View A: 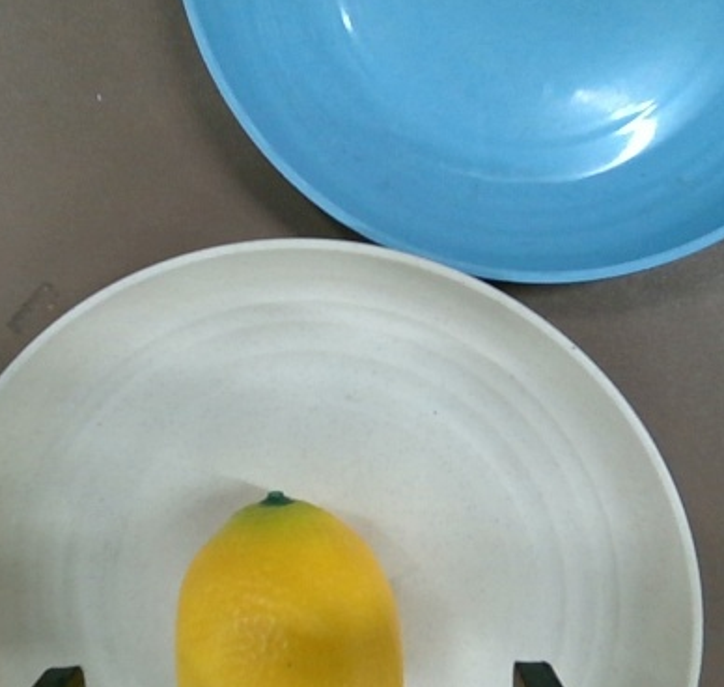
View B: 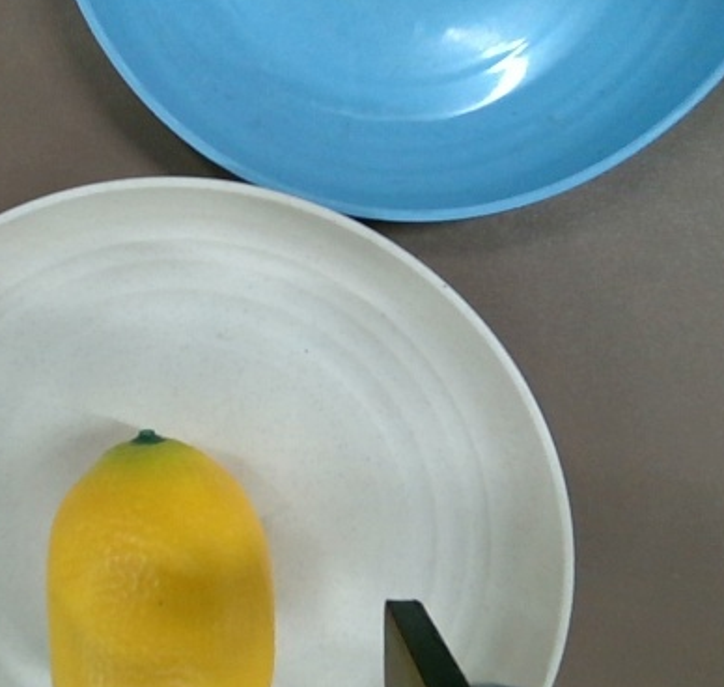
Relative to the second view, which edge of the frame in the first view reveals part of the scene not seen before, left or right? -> left
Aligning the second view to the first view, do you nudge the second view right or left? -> right
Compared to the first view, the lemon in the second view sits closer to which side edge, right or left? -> left
